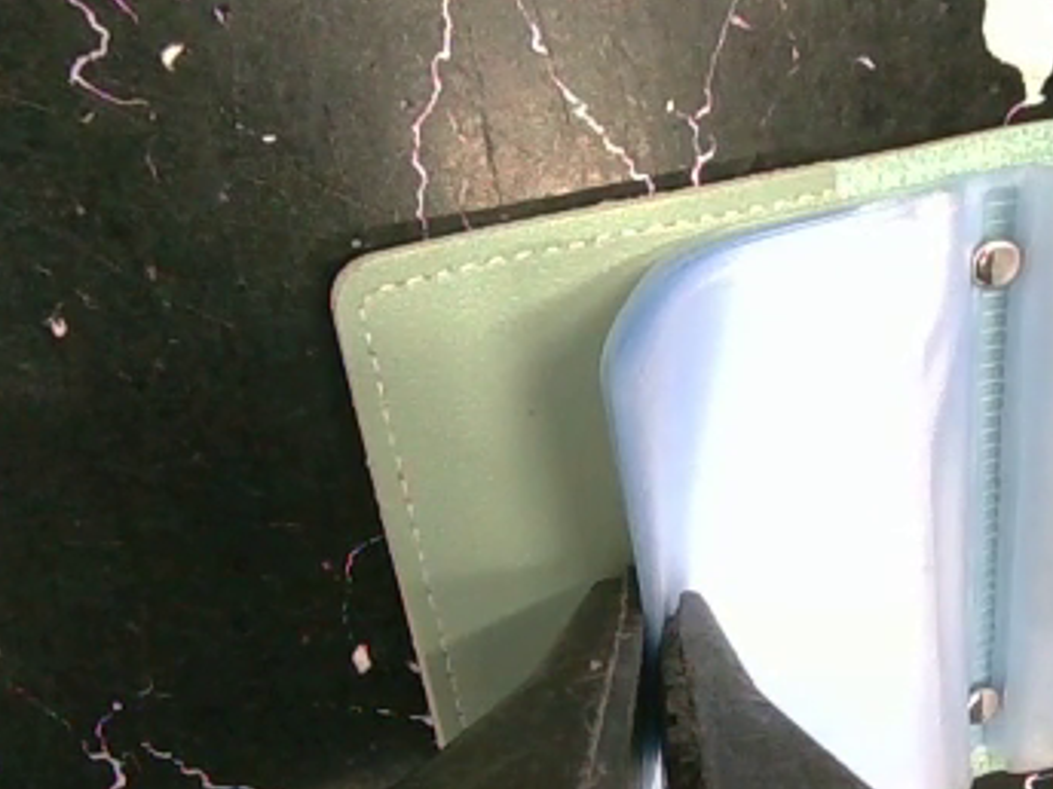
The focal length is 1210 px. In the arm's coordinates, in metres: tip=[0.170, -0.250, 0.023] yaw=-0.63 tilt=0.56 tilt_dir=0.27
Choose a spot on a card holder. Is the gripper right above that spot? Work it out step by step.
Card holder: pixel (482, 420)
Where the gripper would land: (630, 585)
Error right in the picture ≈ -0.018 m
Error up in the picture ≈ 0.026 m
Picture right, in the arm's axes = (cos(yaw), sin(yaw)) = (cos(-0.63), sin(-0.63)) = (0.808, -0.589)
Picture up, in the arm's axes = (-sin(yaw), cos(yaw)) = (0.589, 0.808)
Move = error right * picture right + error up * picture up = -0.018 * (0.808, -0.589) + 0.026 * (0.589, 0.808) = (0.001, 0.032) m
New position = tip + move = (0.170, -0.250) + (0.001, 0.032) = (0.171, -0.218) m
Distance to move = sqrt(0.001^2 + 0.032^2) = 0.032 m
Lined up (within 0.02 m)? 0.032 >= 0.02, so no
